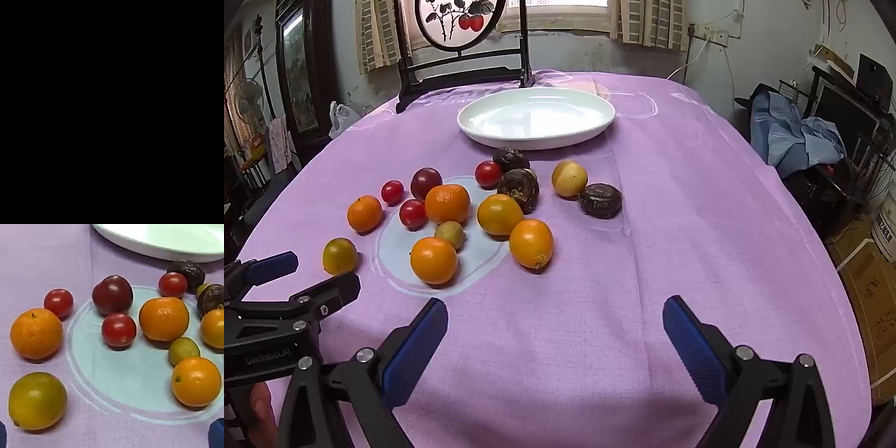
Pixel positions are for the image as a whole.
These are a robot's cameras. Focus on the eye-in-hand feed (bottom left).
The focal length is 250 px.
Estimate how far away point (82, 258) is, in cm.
31.1
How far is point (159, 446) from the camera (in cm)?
15.7
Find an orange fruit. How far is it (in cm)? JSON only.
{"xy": [196, 381], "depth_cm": 16.2}
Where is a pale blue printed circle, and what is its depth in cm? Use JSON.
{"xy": [138, 375], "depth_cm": 19.5}
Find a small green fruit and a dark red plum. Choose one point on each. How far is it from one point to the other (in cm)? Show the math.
Small green fruit: pixel (183, 350), depth ≈ 19.1 cm
Dark red plum: pixel (112, 294), depth ≈ 21.6 cm
Gap across the image ≈ 7.5 cm
Depth gap = 21.6 − 19.1 = 2.5 cm
Distance = √(gap across the image² + depth gap²) = √(7.5² + 2.5²) = 7.9 cm
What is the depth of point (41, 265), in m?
0.298
